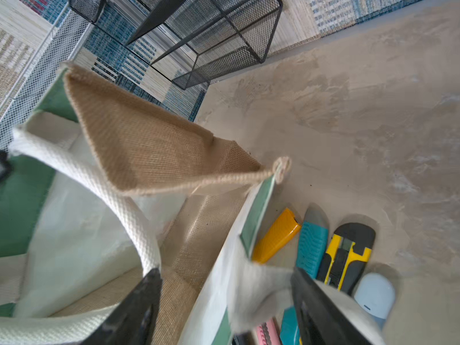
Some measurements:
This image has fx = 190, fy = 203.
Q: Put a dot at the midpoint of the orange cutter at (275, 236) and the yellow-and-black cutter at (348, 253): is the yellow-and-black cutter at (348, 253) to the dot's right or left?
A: Right
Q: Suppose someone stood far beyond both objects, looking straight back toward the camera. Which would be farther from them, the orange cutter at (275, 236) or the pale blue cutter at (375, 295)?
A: The pale blue cutter
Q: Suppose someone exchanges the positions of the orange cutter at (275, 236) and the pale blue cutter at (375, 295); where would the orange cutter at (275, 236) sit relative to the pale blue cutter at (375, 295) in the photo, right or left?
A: Right
